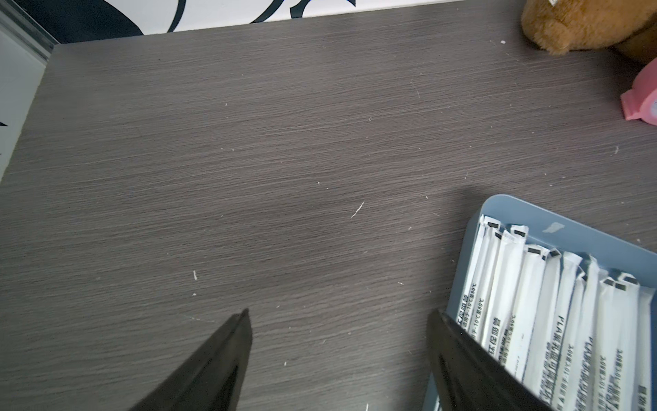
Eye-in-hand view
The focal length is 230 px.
Lining my fingers up with the blue-grey storage box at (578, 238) takes a sideways move of 243 millimetres right.
Along where the gripper points, the separation between its tips and the blue-grey storage box is 123 millimetres.
